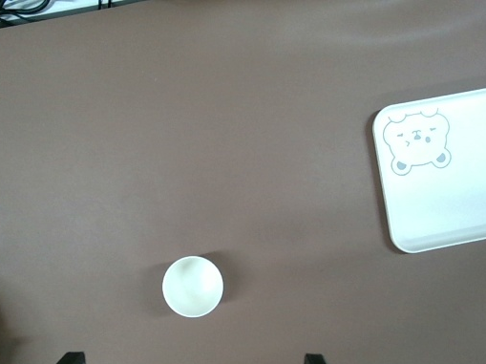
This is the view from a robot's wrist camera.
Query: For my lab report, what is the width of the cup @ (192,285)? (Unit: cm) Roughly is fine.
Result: 8 centimeters
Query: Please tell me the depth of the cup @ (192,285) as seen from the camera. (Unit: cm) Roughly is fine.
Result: 54 centimeters
